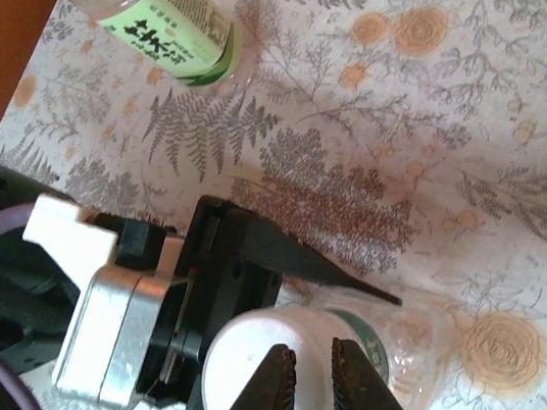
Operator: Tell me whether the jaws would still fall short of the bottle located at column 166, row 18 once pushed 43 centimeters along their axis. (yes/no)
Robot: no
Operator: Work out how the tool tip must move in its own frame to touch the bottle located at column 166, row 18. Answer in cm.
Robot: left 9.3 centimeters / up 7.8 centimeters / forward 21.7 centimeters
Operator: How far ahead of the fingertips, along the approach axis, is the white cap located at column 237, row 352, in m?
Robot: 0.007 meters
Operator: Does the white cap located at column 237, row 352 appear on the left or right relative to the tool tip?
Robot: left
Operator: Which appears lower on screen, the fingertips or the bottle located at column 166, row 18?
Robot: the fingertips
